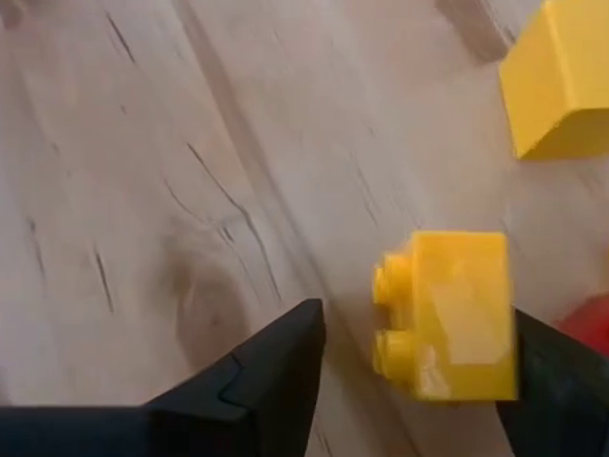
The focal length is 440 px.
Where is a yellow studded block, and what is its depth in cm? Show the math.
Location: (442, 355)
Edge pixels: (444, 232), (444, 400)
Size in pixels = 400 - 232 = 168 px
True size ~ 3.0 cm
Depth = focal length * true size / size in pixels = 440 * 3.0 / 168 = 7.9 cm
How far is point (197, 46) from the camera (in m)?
0.121
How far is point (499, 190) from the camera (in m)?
0.122
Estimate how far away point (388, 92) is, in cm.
12.5
